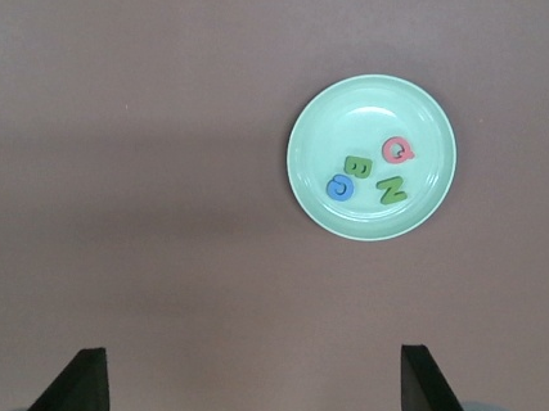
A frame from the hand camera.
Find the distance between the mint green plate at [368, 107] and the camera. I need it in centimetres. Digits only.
58.0
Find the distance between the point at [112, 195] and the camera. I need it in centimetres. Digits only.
62.8
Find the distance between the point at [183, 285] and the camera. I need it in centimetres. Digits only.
65.5
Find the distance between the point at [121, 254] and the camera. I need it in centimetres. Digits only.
64.8
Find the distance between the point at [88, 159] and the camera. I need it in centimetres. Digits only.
61.7
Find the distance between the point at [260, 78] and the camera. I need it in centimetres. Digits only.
58.1
